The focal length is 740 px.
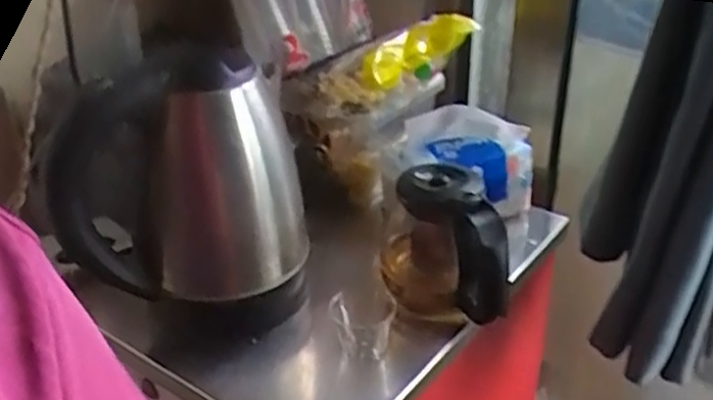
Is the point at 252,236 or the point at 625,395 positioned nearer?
the point at 252,236

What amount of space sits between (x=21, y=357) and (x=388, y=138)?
0.655 m

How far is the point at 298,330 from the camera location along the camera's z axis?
0.751 metres

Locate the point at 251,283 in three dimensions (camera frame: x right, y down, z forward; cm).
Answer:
(-9.4, 7.5, 66.5)

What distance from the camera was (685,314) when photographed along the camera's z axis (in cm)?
61.7

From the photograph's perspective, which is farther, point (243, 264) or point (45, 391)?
point (243, 264)

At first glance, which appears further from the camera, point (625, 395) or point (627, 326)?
point (625, 395)

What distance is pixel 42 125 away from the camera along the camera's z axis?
2.362ft

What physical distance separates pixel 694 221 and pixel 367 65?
362 mm

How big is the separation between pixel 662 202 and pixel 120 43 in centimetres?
53.9

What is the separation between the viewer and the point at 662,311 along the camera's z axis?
24.85 inches

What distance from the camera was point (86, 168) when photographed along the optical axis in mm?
649

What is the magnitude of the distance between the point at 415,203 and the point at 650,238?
0.202 meters

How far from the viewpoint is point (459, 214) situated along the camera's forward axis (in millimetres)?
635

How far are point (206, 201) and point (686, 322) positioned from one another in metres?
0.418

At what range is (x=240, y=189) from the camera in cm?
63.5

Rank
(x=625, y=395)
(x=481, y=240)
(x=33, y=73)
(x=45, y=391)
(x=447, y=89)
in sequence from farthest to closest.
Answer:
(x=625, y=395) > (x=447, y=89) > (x=33, y=73) > (x=481, y=240) > (x=45, y=391)

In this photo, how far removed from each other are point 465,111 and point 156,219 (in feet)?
1.311

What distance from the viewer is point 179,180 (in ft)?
2.037

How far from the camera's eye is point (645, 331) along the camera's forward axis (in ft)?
2.141

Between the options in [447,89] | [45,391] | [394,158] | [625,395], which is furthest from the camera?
[625,395]

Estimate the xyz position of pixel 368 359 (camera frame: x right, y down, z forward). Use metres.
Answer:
(0.010, 0.140, 0.645)

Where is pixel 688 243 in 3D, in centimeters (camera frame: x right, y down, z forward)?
(26.1, 3.4, 57.9)
